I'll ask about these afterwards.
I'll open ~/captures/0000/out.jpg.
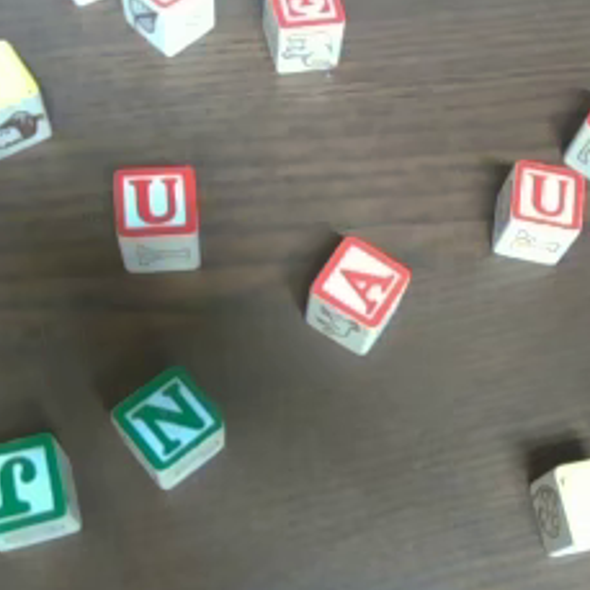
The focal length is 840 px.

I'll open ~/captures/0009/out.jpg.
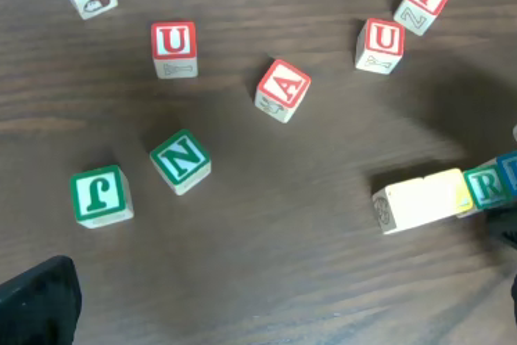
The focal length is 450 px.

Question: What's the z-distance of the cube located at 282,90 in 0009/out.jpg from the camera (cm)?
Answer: 31.5 cm

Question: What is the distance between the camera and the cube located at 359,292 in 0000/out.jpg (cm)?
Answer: 31.5 cm

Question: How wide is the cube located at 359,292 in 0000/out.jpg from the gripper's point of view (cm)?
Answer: 3.1 cm

